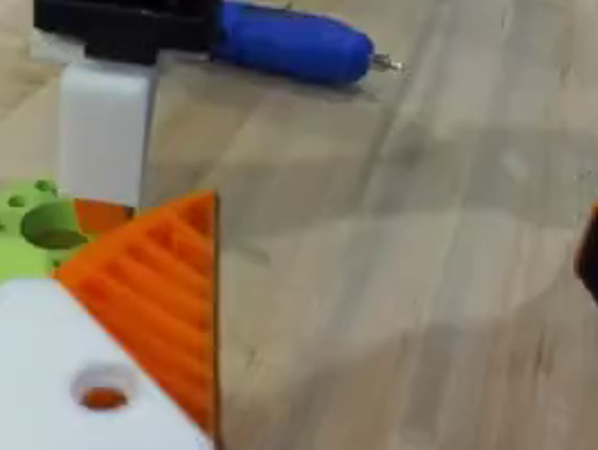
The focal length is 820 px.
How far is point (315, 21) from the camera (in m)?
0.577
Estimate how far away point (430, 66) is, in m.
0.638
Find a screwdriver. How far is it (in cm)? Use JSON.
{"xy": [300, 46], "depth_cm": 57.0}
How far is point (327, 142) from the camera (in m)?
0.533
